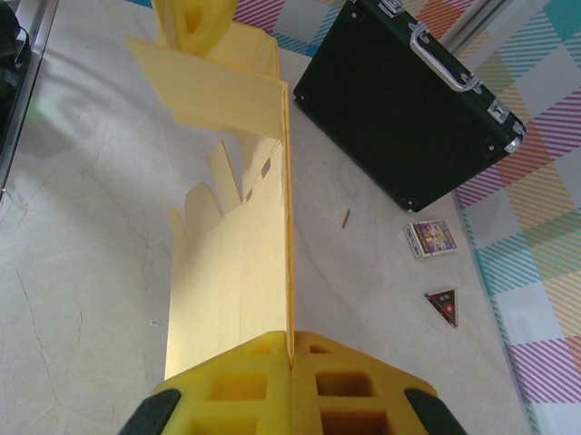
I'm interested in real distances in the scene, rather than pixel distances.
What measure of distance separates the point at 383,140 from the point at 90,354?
477 mm

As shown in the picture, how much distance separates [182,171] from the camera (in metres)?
0.482

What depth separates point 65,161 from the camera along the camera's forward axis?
1.392 feet

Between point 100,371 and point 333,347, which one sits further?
point 100,371

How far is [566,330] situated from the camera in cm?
53.1

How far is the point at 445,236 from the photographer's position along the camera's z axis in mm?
612

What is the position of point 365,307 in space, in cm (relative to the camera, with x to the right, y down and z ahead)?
(11.3, 12.7, 50.7)

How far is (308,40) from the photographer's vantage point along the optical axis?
2.437ft

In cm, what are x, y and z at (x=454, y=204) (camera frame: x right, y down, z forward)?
(34.0, -2.9, 71.7)

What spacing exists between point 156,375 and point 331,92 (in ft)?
1.506

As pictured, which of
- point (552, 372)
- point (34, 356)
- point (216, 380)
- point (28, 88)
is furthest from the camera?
point (552, 372)

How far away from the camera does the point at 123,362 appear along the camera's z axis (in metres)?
0.360

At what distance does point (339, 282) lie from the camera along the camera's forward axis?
50.7cm

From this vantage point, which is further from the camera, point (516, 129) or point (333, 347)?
point (516, 129)

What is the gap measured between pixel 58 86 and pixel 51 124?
6.3 centimetres

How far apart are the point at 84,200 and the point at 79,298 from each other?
0.379 ft

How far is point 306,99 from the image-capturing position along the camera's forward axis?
1.966 feet

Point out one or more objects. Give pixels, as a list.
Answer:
- sheet [238, 263]
